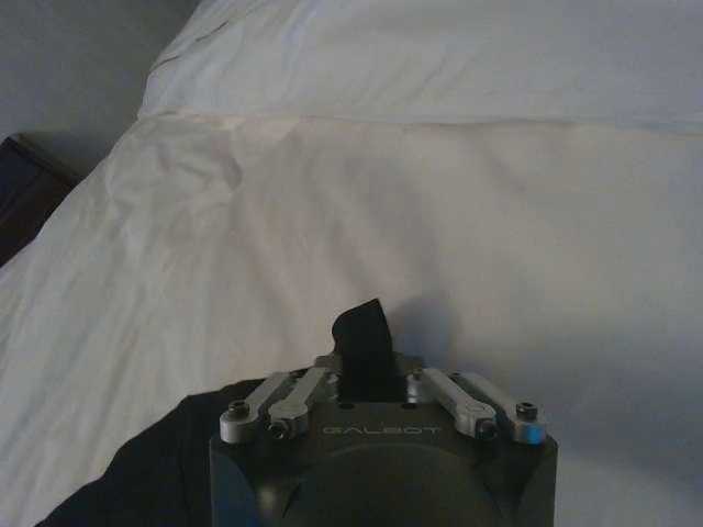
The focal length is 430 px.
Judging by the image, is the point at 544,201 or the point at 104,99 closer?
the point at 544,201

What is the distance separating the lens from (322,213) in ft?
1.09

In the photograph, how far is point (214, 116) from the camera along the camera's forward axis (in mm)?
727

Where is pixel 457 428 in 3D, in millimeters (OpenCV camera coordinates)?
(32, 47, 123)

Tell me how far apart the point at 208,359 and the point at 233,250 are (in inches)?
3.85

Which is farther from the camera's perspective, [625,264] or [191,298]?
[191,298]

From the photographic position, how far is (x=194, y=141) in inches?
28.05

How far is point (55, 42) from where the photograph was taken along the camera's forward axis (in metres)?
2.65

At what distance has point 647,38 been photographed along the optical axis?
0.585 ft

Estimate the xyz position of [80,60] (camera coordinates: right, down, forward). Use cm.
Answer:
(-171.0, -132.6, 274.0)

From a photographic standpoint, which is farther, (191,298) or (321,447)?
(191,298)

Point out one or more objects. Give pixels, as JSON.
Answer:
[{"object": "black fabric", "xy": [144, 483]}]

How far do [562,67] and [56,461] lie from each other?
49.7 cm

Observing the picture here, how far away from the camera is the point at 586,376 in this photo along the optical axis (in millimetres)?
164

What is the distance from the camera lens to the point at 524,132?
0.24 metres

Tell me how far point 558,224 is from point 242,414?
0.16m

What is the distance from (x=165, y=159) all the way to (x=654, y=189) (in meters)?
0.71

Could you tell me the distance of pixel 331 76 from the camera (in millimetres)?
373
